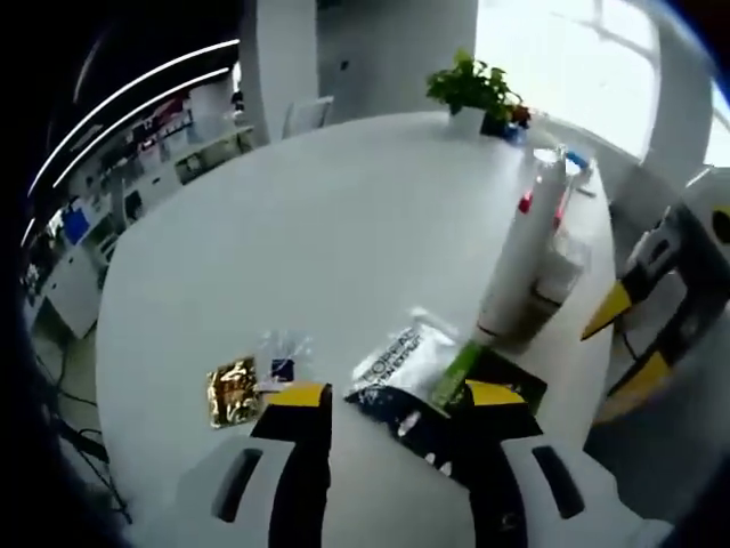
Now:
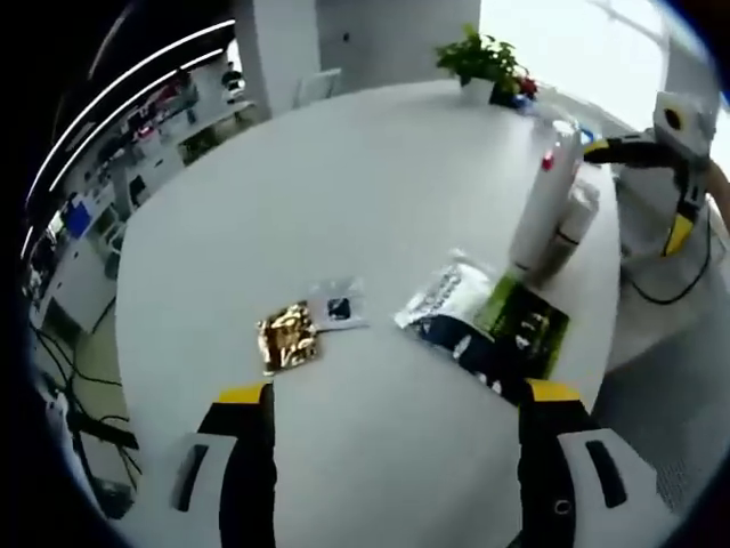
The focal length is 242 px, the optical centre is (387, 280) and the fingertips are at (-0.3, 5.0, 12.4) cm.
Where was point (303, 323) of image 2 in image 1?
[248, 380]
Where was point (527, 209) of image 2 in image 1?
[501, 260]
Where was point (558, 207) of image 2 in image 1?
[535, 259]
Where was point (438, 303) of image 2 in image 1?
[387, 372]
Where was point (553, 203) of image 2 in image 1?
[530, 255]
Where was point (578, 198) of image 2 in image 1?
[562, 249]
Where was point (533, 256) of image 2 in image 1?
[502, 319]
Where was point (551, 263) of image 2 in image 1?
[525, 327]
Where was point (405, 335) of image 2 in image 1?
[348, 405]
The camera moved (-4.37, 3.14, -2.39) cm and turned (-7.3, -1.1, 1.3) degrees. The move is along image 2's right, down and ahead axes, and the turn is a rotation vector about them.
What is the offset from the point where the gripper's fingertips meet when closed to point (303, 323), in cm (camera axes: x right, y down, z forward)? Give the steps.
Same point in image 1: (248, 380)
Lens distortion: too large to triangulate
Depth ~ 22.7 cm
Right of the camera ~ -8.4 cm
Down from the camera ~ 4.2 cm
From the fingertips = (right, down, depth) - fingertips = (-8.4, 4.2, 22.7) - (-0.3, 5.0, 12.4) = (-8.1, -0.8, 10.3) cm
Would the fingertips close on that exact spot? no
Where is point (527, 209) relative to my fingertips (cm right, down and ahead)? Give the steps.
Same point in image 1: (501, 260)
Lens distortion: too large to triangulate
Depth ~ 18.2 cm
Right of the camera ~ 12.4 cm
Down from the camera ~ -6.3 cm
From the fingertips = (right, down, depth) - fingertips = (12.4, -6.3, 18.2) - (-0.3, 5.0, 12.4) = (12.7, -11.3, 5.8) cm
Would the fingertips close on that exact spot? no
